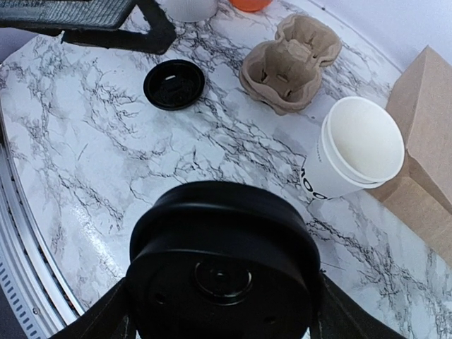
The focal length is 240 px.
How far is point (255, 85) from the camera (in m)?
0.292
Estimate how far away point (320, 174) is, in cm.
23.5
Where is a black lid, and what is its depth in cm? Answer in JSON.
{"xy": [174, 82], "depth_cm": 35.6}
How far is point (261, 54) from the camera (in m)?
0.312
